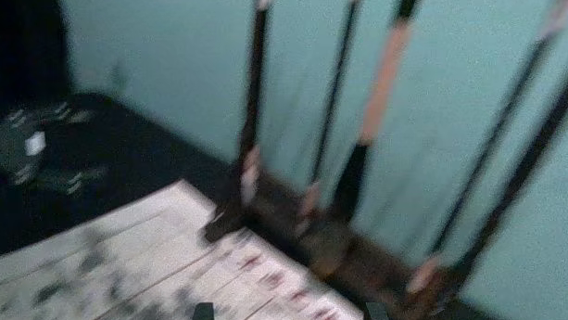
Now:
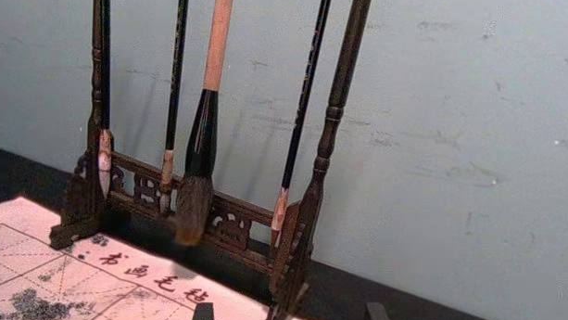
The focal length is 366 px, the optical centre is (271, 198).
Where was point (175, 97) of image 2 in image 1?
[326, 134]
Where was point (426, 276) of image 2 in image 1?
out of view
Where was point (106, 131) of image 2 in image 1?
[252, 150]
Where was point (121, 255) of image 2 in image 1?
[259, 259]
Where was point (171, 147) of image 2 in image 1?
[317, 180]
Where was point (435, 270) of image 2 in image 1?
out of view
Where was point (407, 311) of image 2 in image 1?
out of view
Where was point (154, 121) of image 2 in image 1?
[297, 120]
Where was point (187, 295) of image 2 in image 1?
[316, 315]
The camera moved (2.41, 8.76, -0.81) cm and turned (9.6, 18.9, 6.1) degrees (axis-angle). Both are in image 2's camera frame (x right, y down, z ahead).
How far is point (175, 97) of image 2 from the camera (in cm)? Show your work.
Same point in image 1: (326, 134)
Lens distortion: small
Without the rotation = (326, 134) rotated by (-9.6, -18.9, -6.1) degrees = (200, 197)
Parallax in y = 197 - 97 = 100 px
Pixels from centre = 197 - 198 = -1 px
Depth = (focal length * move down - pixels from centre * move ahead) / parallax = (366 * 8.76 - (-1) * (-0.81)) / 100 = (3206.16 - 0.81) / 100 = 3205.35 / 100 = 32.1 cm
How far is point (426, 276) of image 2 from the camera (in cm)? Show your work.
Same point in image 1: out of view, so can't triangulate
Estimated depth: about 41.7 cm
